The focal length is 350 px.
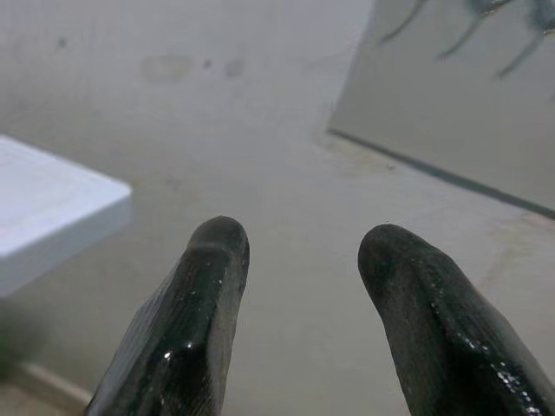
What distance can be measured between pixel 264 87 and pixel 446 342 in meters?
0.434

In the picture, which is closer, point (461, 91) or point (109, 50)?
point (461, 91)

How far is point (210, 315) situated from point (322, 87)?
412 millimetres

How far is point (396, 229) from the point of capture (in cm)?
9.6

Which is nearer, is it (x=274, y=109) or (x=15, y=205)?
(x=15, y=205)

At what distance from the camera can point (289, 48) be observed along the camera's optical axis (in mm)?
431

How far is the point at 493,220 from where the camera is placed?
423 mm

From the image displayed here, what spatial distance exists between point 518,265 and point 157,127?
1.695 feet

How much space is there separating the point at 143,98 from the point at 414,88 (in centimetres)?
36.9

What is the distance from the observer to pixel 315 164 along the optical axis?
18.28 inches

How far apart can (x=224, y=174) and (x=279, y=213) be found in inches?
3.84

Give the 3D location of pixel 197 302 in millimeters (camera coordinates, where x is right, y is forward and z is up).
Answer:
(-14, 61, -16)

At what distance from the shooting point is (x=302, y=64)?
432mm

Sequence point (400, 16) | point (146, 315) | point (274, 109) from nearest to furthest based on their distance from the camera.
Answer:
point (146, 315) < point (400, 16) < point (274, 109)

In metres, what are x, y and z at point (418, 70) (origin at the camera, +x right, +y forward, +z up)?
(0.154, 0.394, 0.153)

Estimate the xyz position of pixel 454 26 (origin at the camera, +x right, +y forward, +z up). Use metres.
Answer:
(0.184, 0.370, 0.191)

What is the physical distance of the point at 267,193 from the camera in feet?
1.631

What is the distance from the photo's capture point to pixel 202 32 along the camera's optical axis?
45.7 cm

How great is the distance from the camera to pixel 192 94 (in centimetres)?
48.7

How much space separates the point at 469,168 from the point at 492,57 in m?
0.120

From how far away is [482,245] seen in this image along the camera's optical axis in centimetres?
43.6

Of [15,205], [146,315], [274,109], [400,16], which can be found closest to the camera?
[146,315]
